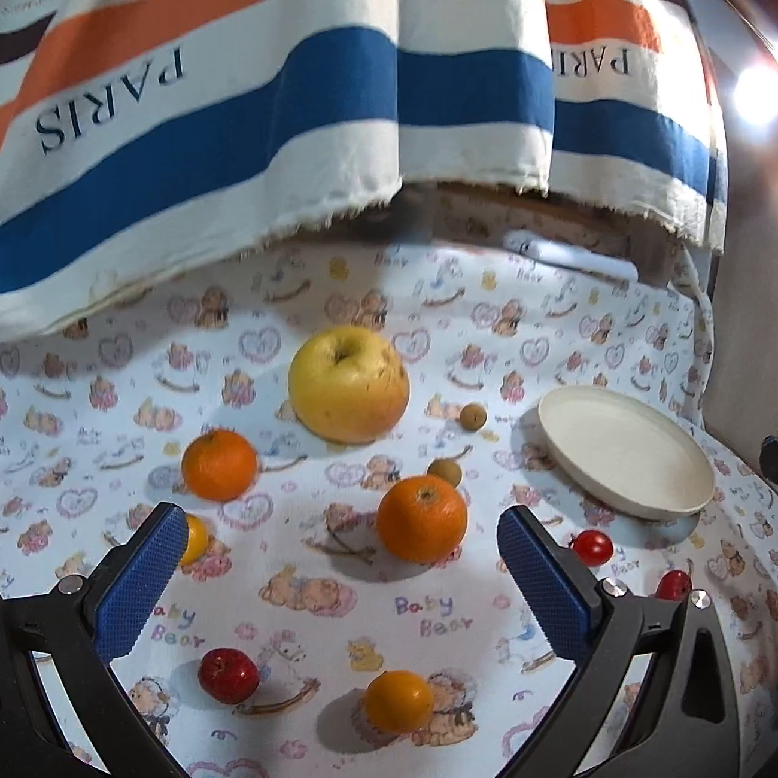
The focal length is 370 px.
The red fruit @ [227, 674] or the big yellow apple @ [346, 374], which is larger in reality? Format: JSON
Answer: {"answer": "big yellow apple"}
relative to the camera, is the big yellow apple @ [346, 374] farther or closer than the red fruit @ [227, 674]? Format: JSON
Answer: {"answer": "farther"}
vertically in the picture, does the red fruit @ [227, 674] go down or up to reach the big yellow apple @ [346, 374]? Format: JSON
Answer: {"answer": "up"}
The big yellow apple @ [346, 374] is fixed in place; which horizontal direction should the red fruit @ [227, 674] be shifted to reach it? Format: JSON
Answer: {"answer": "right"}
